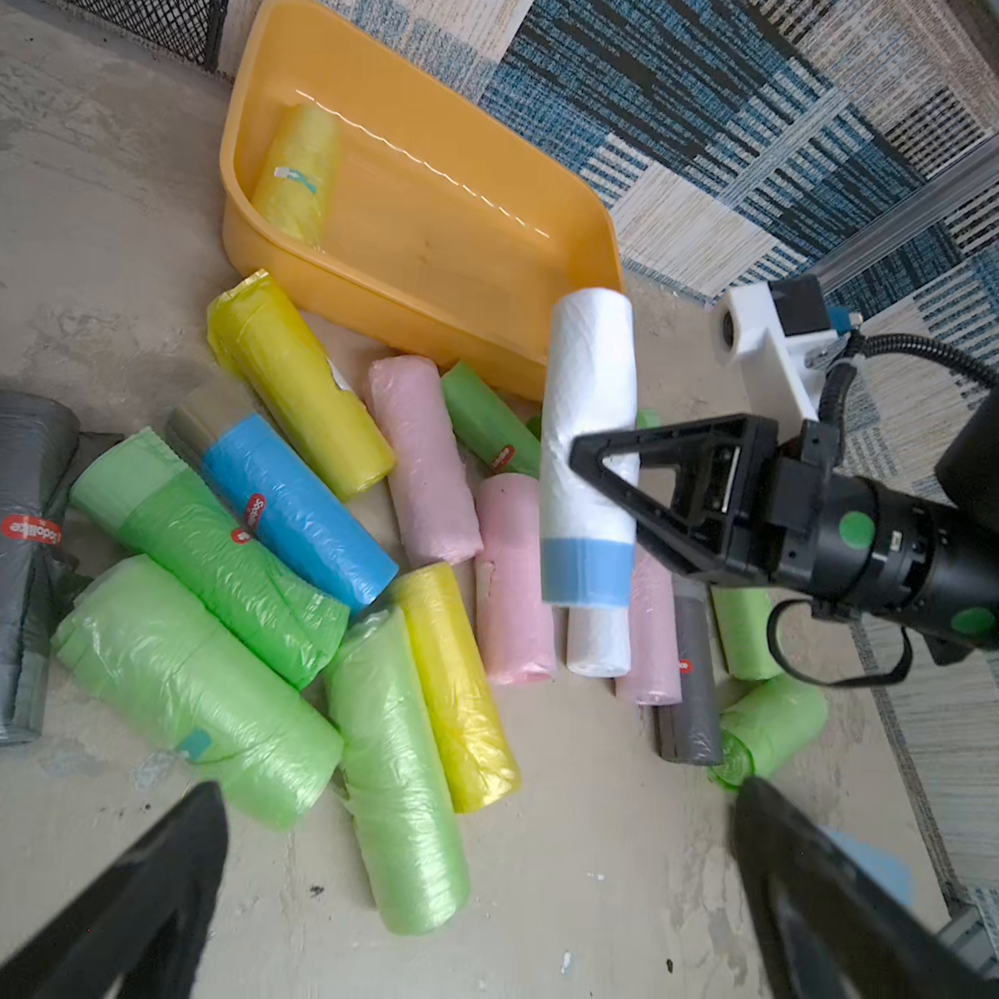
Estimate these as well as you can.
- Assess: does a 20 centimetres forward motion of the gripper take the fingertips past the green roll near (141, 643)? Reply YES or NO.
- YES
- Is the yellow roll near (263, 341) currently positioned left of the claw? Reply YES or NO.
- YES
- To open up space between the gripper and the green roll near (141, 643), which way should the gripper move sideways?
- right
- Where is the yellow roll near (263, 341) vertically in the frame compared to the green roll near (141, 643), up or down?
- up
